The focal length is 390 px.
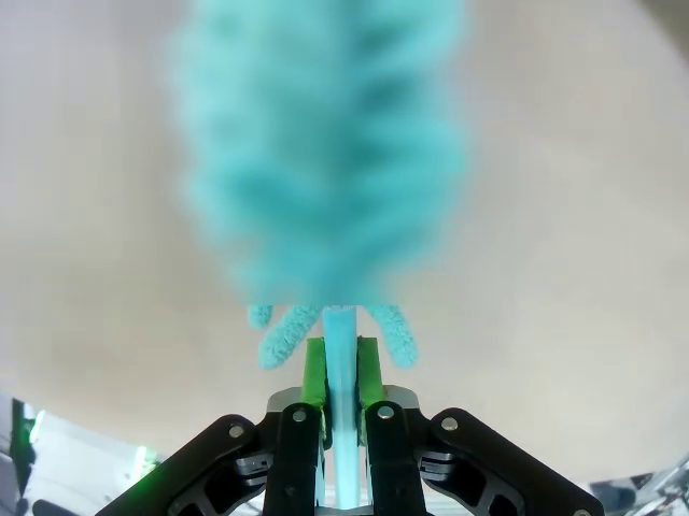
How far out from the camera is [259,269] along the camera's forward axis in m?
0.187

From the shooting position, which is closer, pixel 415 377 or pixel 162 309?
pixel 162 309

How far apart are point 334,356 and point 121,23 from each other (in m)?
0.158

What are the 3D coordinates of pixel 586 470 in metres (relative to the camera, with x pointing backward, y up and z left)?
(-0.379, -0.260, -0.302)

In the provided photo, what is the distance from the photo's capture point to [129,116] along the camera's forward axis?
143mm

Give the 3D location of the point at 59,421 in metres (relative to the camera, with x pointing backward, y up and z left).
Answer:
(-0.337, -0.181, 0.330)

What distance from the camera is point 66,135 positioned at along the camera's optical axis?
14.1 centimetres

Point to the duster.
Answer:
[324,161]

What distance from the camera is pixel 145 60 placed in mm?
132

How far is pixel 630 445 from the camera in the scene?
0.371 meters

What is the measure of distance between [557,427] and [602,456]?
0.161m

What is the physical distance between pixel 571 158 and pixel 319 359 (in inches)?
6.22

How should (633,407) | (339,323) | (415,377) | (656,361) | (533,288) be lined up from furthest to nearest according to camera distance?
(633,407)
(656,361)
(415,377)
(533,288)
(339,323)

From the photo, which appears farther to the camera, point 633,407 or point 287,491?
point 633,407

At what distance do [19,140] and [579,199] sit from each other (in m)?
0.293

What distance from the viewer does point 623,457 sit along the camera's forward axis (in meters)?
0.387

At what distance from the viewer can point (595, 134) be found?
16.7 centimetres

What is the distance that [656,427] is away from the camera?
0.363 meters
